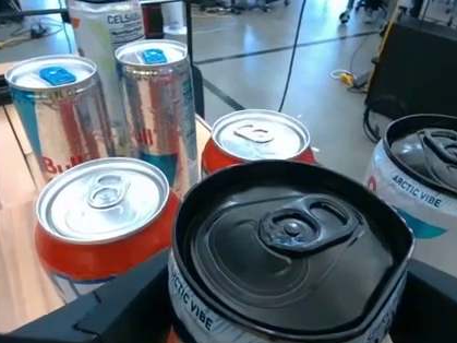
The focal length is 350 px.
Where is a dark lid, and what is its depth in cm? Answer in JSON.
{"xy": [453, 154], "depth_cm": 18.0}
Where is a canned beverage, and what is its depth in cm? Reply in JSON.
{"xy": [153, 60], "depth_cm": 23.2}
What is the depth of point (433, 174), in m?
0.175
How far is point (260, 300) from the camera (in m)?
0.073
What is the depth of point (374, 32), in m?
3.680
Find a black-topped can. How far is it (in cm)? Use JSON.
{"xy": [293, 245], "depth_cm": 8.2}
